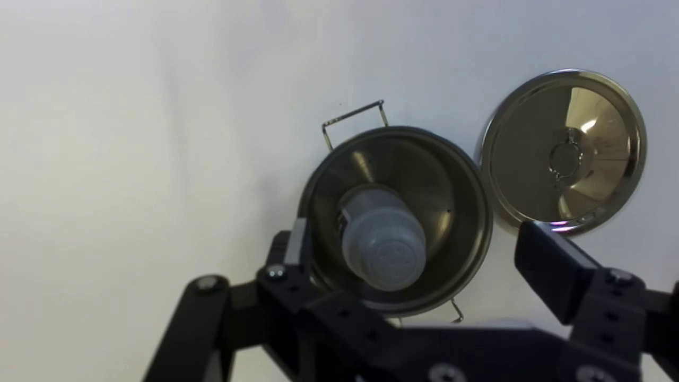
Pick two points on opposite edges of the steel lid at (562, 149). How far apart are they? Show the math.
Physical size ≈ 9.9 cm
Edge pixels: (483, 136), (644, 164)
Apparent size = √((644 - 483)² + (164 - 136)²) = 163 px
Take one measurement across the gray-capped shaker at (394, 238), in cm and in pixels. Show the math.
Physical size ≈ 3.6 cm
Edge pixels: (341, 240), (425, 238)
Apparent size = √((425 - 341)² + (240 - 238)²) = 84 px
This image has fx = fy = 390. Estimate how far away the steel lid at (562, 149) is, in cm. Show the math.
Distance from the camera = focal length · physical size / apparent size = 390 · 9.9 / 163 = 23.7 cm
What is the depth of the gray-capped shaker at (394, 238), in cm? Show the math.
Distance from the camera = focal length · physical size / apparent size = 390 · 3.6 / 84 = 16.7 cm
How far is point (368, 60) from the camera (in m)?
0.217
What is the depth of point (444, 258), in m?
0.217
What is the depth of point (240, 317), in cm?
10.9
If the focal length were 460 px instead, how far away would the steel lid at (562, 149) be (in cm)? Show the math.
Distance from the camera = focal length · physical size / apparent size = 460 · 9.9 / 163 = 27.9 cm
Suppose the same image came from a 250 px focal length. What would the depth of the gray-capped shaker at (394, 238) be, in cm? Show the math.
Distance from the camera = focal length · physical size / apparent size = 250 · 3.6 / 84 = 10.7 cm
